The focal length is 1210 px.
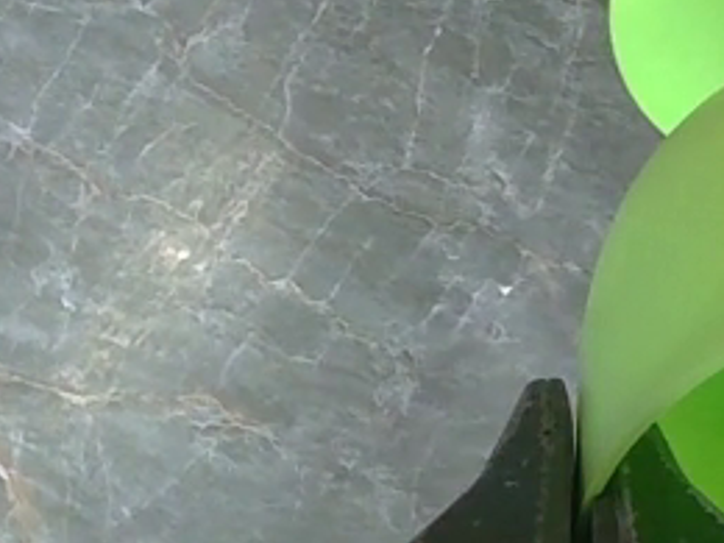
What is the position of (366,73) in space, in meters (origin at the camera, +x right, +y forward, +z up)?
(0.002, 0.284, 0.046)

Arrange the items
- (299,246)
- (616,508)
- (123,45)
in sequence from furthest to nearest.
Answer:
(299,246), (123,45), (616,508)

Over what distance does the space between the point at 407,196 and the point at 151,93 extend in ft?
0.207

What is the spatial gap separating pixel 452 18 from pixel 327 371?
3.83 inches

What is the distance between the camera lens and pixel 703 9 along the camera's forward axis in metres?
0.237

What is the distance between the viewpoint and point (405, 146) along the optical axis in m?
0.292

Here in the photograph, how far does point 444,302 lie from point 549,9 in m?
0.079

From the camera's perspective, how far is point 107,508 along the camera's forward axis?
333 millimetres

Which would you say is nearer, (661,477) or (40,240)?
(661,477)

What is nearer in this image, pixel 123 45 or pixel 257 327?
pixel 123 45

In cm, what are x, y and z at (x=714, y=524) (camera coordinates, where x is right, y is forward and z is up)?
(2.8, 9.3, -2.0)

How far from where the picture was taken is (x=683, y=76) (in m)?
0.245

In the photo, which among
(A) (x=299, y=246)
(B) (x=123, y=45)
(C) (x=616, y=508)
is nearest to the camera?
(C) (x=616, y=508)

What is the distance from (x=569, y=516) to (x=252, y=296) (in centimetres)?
21.2

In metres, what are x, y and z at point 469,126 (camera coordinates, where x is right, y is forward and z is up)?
(0.027, 0.291, 0.035)

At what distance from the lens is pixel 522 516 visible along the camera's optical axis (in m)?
0.097

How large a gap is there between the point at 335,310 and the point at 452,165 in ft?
0.158

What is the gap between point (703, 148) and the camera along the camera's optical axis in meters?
0.141

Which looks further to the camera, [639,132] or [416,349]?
[416,349]

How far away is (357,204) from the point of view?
11.75 inches

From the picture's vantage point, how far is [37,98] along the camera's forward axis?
0.286 meters

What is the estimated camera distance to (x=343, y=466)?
13.03 inches

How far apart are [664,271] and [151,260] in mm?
197
